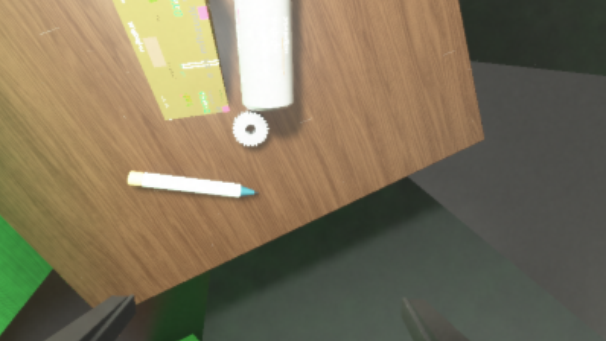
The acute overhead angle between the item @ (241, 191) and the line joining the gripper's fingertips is 12°.
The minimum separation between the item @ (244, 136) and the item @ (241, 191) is 5 cm.
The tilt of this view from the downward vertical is 25°.
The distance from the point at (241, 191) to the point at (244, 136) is 7 cm.
